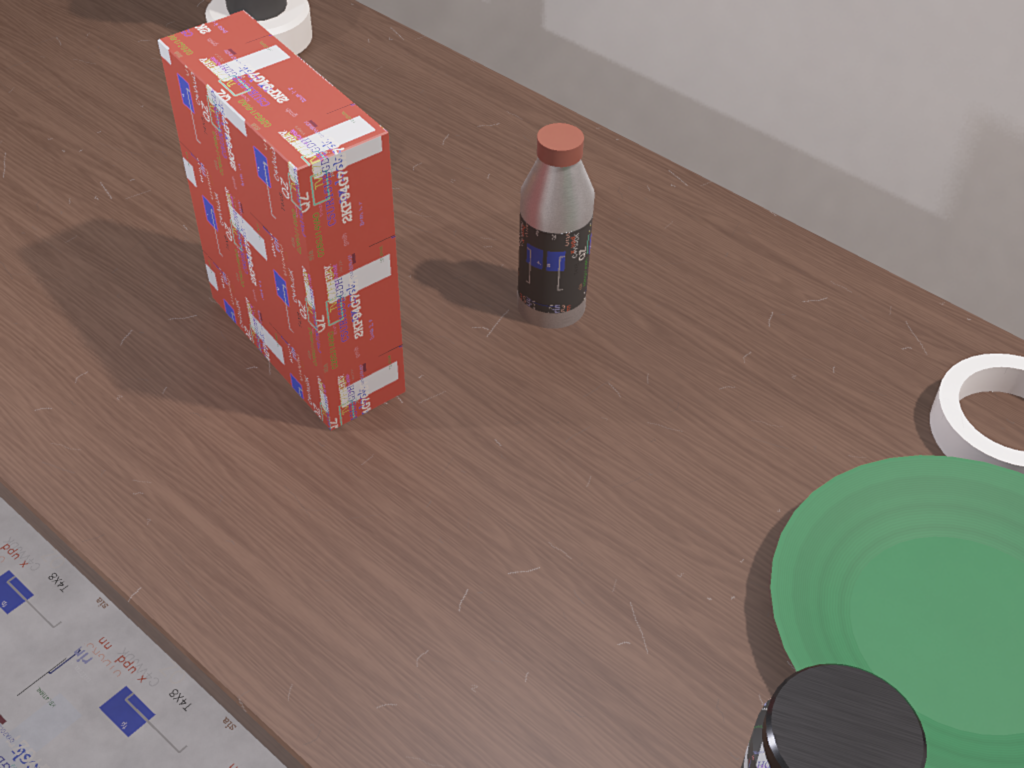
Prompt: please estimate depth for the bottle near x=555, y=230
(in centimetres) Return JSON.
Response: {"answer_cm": 81.8}

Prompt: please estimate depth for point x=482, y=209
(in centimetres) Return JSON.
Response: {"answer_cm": 97.6}

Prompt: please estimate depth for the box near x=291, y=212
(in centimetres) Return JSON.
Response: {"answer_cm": 69.4}

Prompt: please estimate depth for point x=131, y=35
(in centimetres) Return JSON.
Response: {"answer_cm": 114.4}

